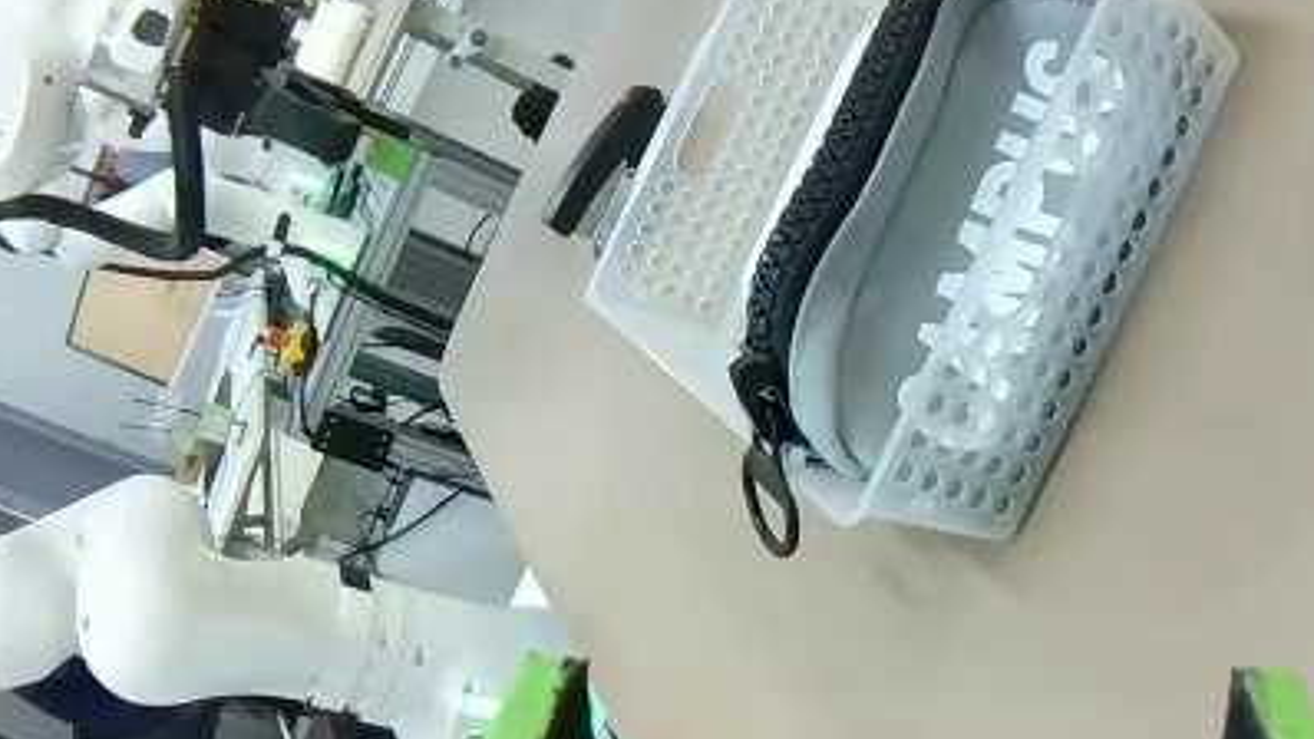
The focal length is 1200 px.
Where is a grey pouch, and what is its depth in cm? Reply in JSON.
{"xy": [850, 265], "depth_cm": 39.0}
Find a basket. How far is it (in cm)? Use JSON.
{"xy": [1107, 123], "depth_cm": 37.3}
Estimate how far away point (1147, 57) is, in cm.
37.1
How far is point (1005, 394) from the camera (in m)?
0.385
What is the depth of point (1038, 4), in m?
0.402
